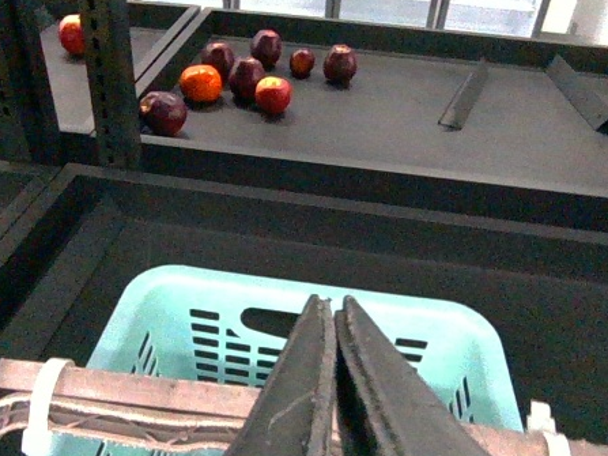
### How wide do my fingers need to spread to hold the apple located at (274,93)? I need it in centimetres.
6.8 centimetres

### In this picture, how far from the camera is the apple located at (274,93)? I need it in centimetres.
107.6 centimetres

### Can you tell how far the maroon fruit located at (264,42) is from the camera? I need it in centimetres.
125.6 centimetres

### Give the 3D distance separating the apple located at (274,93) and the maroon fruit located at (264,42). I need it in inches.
9.3 inches

